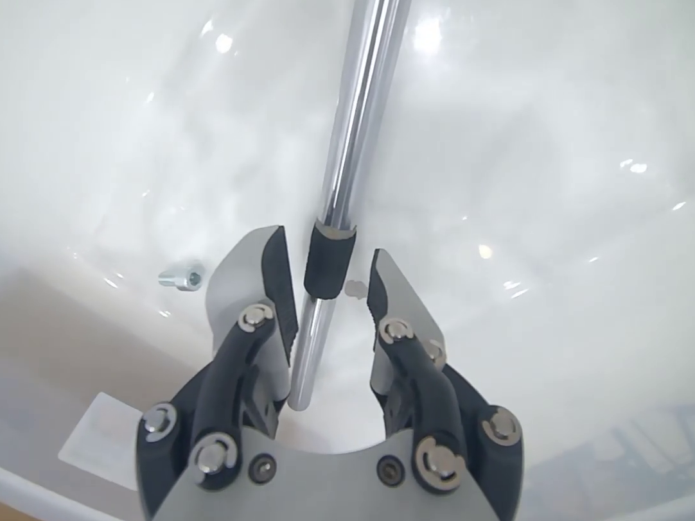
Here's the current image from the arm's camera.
Would you mind estimating how wide the black sleeve @ (327, 274) is (centimeters)?
Answer: About 1.8cm.
Nearer to camera: the black sleeve @ (327, 274), or the shiny rod @ (367, 83)?
Answer: The shiny rod.
distance camera the loose bolt @ (183, 277)
Answer in centimeters.
Answer: About 16.2cm.
